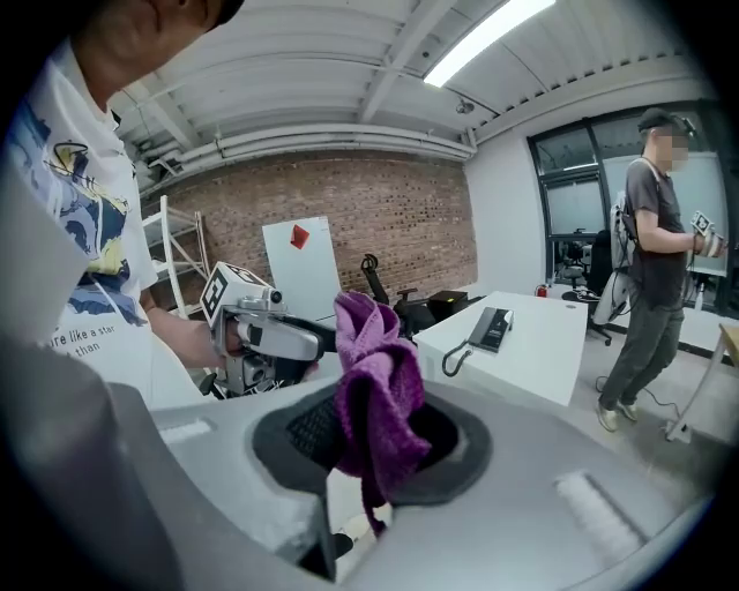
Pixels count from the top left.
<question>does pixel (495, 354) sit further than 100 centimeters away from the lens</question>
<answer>no</answer>
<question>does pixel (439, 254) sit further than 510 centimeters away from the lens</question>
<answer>no</answer>
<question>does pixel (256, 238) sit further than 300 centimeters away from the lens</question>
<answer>no</answer>
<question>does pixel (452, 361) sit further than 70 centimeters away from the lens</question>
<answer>no</answer>
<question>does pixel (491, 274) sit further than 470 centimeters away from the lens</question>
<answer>no</answer>
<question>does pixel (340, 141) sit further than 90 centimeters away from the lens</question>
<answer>yes</answer>
